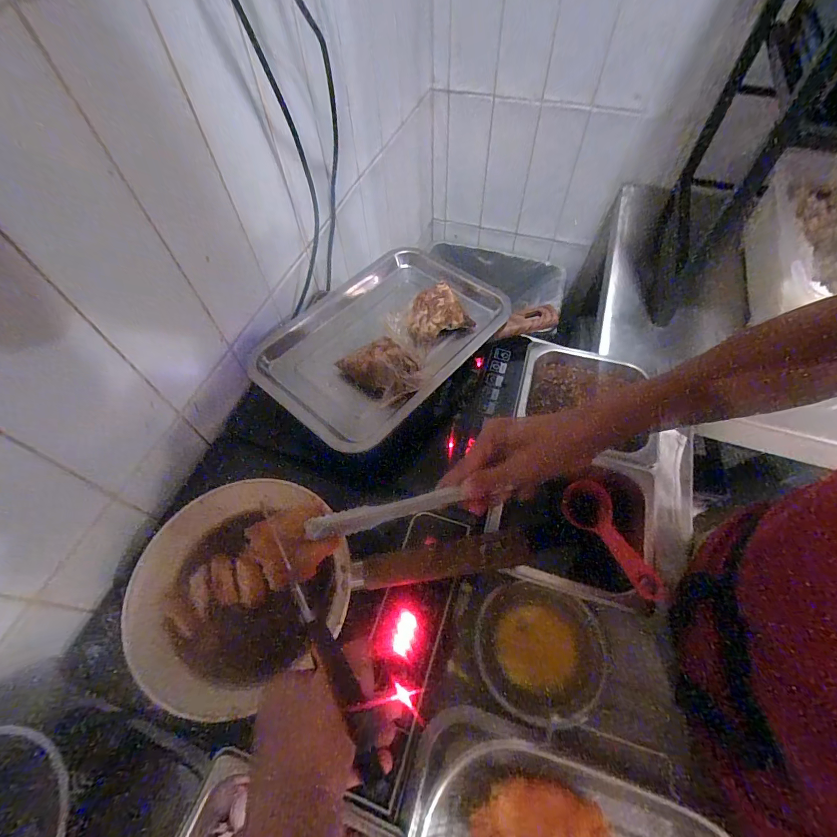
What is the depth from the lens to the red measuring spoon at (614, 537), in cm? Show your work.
Edge pixels: (565, 489), (664, 593)
True span parallel to the image plane ≈ 15.7 cm
Span in pixels = sqrt((664 - 565)^2 + (593 - 489)^2) = 144 px
Focal length ≈ 410 px
Depth = focal length * true span / span in pixels = 410 * 15.7 / 144 = 44.7 cm
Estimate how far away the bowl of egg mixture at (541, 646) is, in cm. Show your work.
Edge pixels: (541, 586), (541, 729)
True span parallel to the image plane ≈ 14.4 cm
Span in pixels = 729 - 586 = 143 px
Depth = focal length * true span / span in pixels = 410 * 14.4 / 143 = 41.3 cm
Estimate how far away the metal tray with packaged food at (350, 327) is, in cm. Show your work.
Edge pixels: (298, 421), (456, 268)
True span parallel to the image plane ≈ 28.3 cm
Span in pixels = sqrt((456 - 298)^2 + (421 - 268)^2) = 220 px
Depth = focal length * true span / span in pixels = 410 * 28.3 / 220 = 52.7 cm
